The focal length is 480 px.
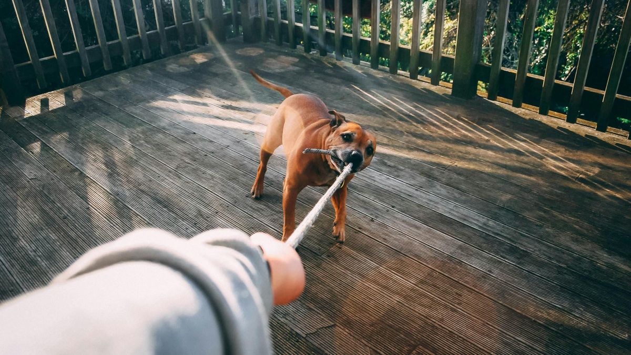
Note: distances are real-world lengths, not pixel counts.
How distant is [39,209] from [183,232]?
1032 millimetres

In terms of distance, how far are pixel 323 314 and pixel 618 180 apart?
2.41 metres

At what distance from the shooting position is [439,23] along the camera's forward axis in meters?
4.74

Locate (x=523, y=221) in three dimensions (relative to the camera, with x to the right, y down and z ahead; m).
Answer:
(1.29, 0.27, 2.98)

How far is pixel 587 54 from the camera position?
3902 millimetres

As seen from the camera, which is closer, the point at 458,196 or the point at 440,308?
the point at 440,308

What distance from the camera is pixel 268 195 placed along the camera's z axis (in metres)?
3.32

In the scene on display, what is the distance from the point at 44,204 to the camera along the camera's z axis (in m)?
3.20

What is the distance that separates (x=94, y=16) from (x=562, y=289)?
525 cm

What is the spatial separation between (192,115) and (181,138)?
1.61 ft

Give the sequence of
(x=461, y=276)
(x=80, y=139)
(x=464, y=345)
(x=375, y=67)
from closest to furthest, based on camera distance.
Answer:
1. (x=464, y=345)
2. (x=461, y=276)
3. (x=80, y=139)
4. (x=375, y=67)

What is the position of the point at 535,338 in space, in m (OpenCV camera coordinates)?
(1.00, 0.73, 2.20)

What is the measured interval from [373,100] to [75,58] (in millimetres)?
3375

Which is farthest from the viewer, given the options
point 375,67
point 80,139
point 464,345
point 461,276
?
point 375,67

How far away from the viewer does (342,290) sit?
248 cm

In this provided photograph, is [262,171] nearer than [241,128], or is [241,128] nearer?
[262,171]

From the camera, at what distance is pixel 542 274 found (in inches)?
101

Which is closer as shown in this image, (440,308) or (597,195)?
(440,308)

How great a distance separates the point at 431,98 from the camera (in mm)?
4859

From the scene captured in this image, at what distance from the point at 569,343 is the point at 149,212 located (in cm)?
248

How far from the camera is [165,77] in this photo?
554cm

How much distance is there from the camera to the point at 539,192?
3.26 metres

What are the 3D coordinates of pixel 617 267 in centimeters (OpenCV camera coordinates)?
(163, 49, 260)
